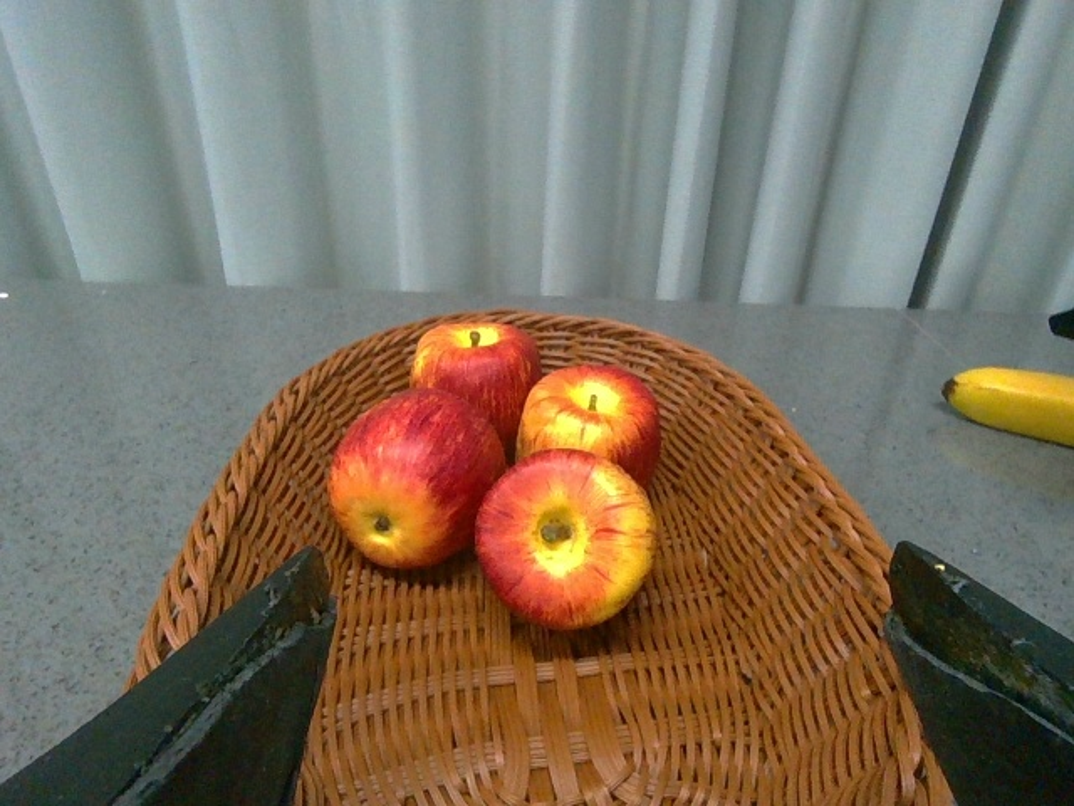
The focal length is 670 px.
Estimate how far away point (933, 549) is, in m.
0.335
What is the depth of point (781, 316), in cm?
61.6
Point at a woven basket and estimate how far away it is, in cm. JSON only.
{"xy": [740, 684], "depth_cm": 24.6}
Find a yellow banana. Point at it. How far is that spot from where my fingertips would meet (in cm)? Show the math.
Where the fingertips would meet: at (595, 554), depth ≈ 10.2 cm
Yellow banana: at (1019, 402), depth ≈ 42.2 cm
Forward = object depth − fingertip depth = 42.2 − 10.2 = 32.0 cm
Right of the fingertips ≈ 29.8 cm
Down from the fingertips ≈ -2.9 cm
Total distance = √(forward² + right² + down²) = √(32.0² + 29.8² + (-2.9)²) = 43.8 cm
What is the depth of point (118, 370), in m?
0.480
